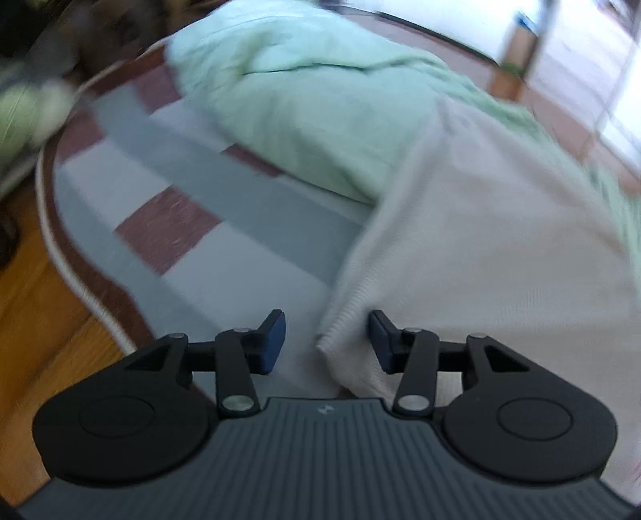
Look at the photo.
- Please report the distance between the lens and the spot at pixel (444, 113). Report lengths in centimetres.
- Roughly 26.9cm from the viewpoint.
- Which is nearer to the camera, would you say: the spot at pixel (449, 286) or the spot at pixel (539, 163)?
- The spot at pixel (449, 286) is closer.
- What's the camera's distance to the spot at pixel (377, 50) in centimetres?
- The depth is 38.1cm.
- Given 10cm, is the spot at pixel (416, 201) nearer the camera than that? Answer yes or no.
- No
- What's the camera depth reading for the spot at pixel (298, 448) in centimetres?
- It's roughly 4.9cm from the lens.
